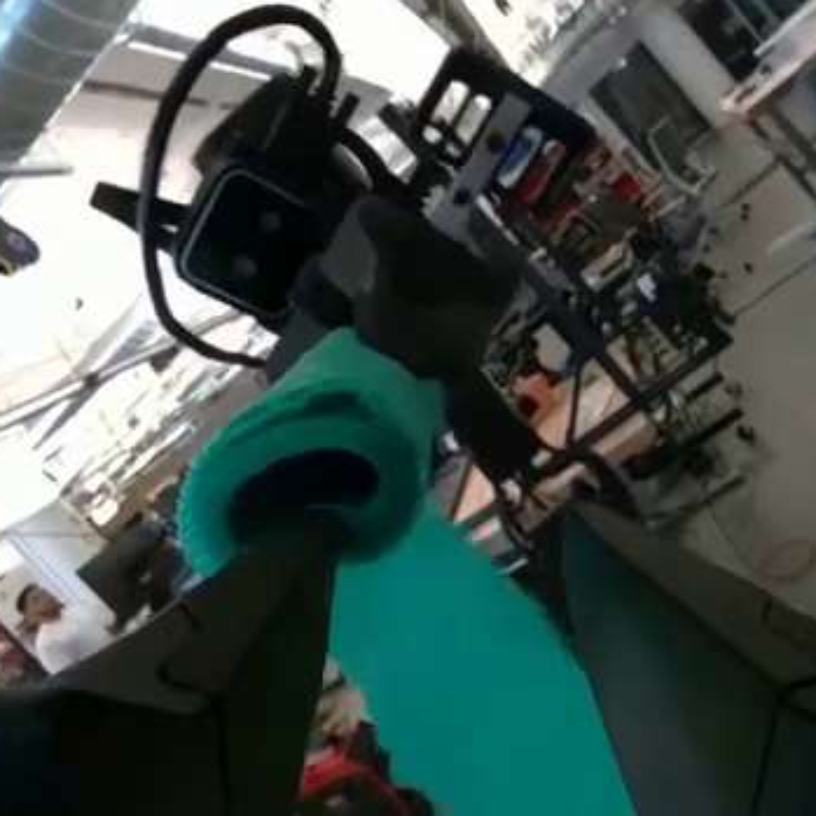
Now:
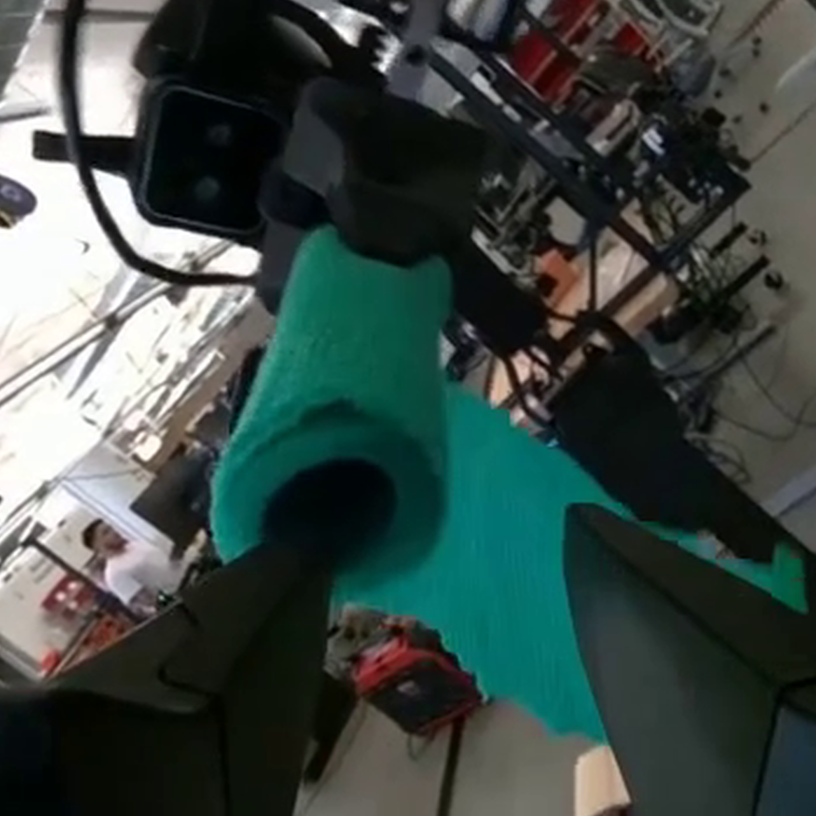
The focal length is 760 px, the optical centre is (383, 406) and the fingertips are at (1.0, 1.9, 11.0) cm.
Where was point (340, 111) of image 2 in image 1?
[382, 229]
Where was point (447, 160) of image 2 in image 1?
[472, 294]
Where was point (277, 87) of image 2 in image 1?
[330, 192]
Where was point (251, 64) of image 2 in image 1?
[312, 168]
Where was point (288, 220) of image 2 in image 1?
[313, 314]
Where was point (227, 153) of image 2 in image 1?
[271, 239]
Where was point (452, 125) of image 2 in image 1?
[482, 264]
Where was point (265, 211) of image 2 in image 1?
[293, 300]
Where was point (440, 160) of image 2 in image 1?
[465, 293]
